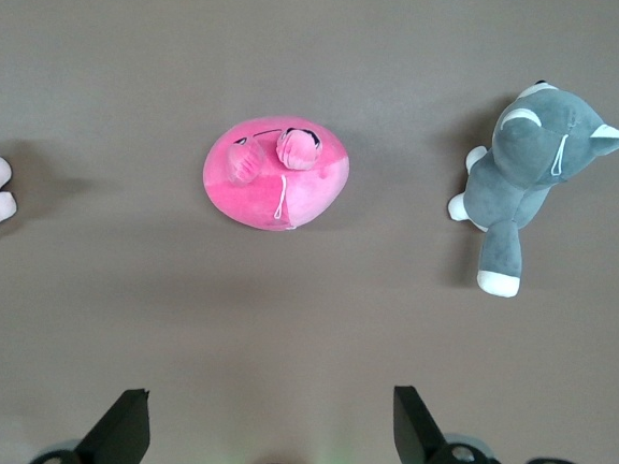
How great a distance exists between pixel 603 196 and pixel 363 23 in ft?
1.441

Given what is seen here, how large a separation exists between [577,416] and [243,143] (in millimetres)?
710

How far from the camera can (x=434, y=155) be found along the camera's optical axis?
622mm

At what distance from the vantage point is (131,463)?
12.9 centimetres

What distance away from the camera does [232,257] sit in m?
0.650

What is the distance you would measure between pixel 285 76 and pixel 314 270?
0.956 ft

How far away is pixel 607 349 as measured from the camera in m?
0.677

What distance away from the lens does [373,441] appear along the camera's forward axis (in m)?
0.708

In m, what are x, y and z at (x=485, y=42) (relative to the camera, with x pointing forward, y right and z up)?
(0.595, 0.247, 0.267)

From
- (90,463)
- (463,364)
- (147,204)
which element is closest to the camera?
(90,463)

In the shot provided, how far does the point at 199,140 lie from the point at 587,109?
497 millimetres

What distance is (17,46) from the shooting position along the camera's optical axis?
23.34 inches

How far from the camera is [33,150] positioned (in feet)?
2.033

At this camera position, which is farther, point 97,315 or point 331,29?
point 97,315

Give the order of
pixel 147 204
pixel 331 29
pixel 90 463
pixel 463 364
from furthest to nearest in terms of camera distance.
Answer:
pixel 463 364 → pixel 147 204 → pixel 331 29 → pixel 90 463

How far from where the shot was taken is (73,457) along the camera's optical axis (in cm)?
10.2

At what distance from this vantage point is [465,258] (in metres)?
0.650

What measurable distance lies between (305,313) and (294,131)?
0.327m

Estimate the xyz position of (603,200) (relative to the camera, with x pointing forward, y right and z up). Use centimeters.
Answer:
(63.4, 44.3, 4.8)

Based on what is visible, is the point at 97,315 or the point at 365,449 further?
the point at 365,449

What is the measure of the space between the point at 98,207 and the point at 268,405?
16.73 inches

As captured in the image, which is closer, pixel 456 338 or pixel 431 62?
pixel 431 62

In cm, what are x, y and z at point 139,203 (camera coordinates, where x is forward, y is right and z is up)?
(63.5, -26.3, 4.4)
